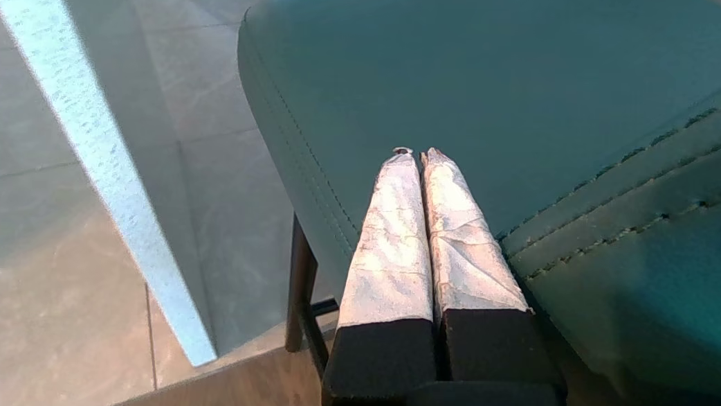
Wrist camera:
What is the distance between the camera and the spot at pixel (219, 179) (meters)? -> About 1.076 m
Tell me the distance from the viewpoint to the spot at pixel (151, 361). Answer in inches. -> About 30.6 in
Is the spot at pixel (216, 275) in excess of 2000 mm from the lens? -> Nope
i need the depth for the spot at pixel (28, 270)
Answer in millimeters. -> About 881 mm
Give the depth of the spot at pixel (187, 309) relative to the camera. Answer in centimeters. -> About 62.9 cm
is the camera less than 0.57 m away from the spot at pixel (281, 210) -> Nope
